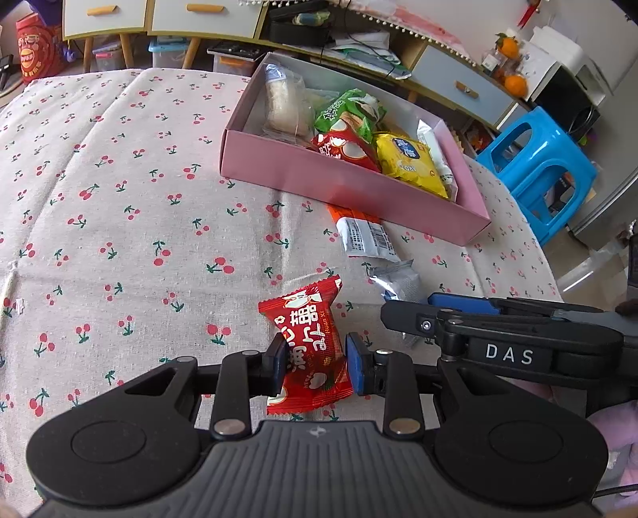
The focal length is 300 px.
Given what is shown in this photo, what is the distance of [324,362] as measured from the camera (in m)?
0.139

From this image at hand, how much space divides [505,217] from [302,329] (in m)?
0.370

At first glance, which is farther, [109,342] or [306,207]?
[306,207]

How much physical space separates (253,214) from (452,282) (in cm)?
18.3

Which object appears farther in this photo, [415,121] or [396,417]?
[415,121]

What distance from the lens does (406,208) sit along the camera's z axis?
0.243m

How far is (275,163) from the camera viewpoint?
20.7 centimetres

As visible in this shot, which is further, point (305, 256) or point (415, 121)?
point (415, 121)

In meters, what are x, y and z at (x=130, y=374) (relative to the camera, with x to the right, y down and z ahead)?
(-0.101, 0.056, 0.131)

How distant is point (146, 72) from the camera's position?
0.264 metres

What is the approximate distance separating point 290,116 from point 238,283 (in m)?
0.154

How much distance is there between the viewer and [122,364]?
13.2cm

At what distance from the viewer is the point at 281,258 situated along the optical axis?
8.02 inches

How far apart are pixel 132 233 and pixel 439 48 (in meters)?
1.072

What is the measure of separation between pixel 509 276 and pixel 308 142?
0.873 ft

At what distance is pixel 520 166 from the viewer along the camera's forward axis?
0.737 m

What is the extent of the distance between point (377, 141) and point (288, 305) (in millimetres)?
190

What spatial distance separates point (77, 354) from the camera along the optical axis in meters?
0.123

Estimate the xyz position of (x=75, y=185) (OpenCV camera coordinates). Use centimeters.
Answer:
(-18.9, -6.7, 16.9)

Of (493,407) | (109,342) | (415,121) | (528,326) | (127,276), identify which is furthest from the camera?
(415,121)

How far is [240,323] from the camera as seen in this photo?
168mm

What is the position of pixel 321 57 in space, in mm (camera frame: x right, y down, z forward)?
(16, -698, 788)

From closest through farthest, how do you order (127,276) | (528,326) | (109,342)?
(528,326)
(109,342)
(127,276)
